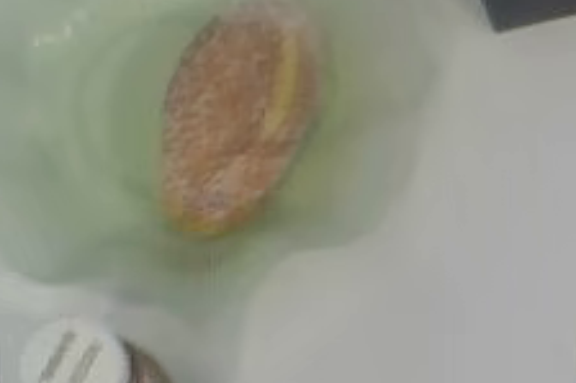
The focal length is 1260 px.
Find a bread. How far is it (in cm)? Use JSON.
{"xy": [245, 88], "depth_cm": 51.6}
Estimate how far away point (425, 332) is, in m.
0.539
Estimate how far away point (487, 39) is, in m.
0.599
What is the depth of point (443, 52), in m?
0.596
